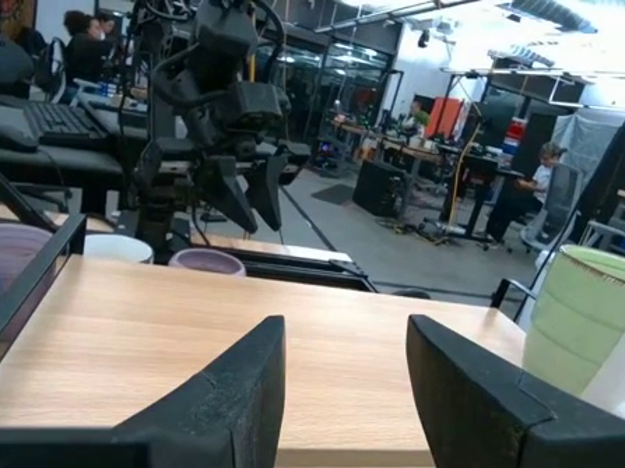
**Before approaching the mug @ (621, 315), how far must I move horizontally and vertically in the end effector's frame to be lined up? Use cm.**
right: 14.9 centimeters and down: 5.4 centimeters

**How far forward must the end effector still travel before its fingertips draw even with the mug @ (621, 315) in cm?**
10.8 centimeters

